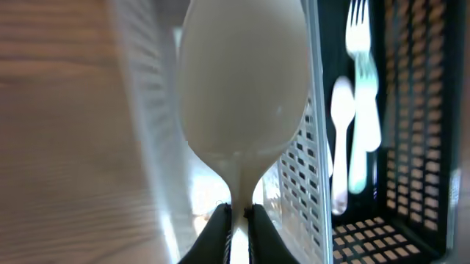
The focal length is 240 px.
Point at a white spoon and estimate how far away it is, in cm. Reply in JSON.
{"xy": [343, 106], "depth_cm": 25.8}
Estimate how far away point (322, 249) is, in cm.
19.8
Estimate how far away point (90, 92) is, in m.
0.224
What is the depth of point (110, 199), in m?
0.245
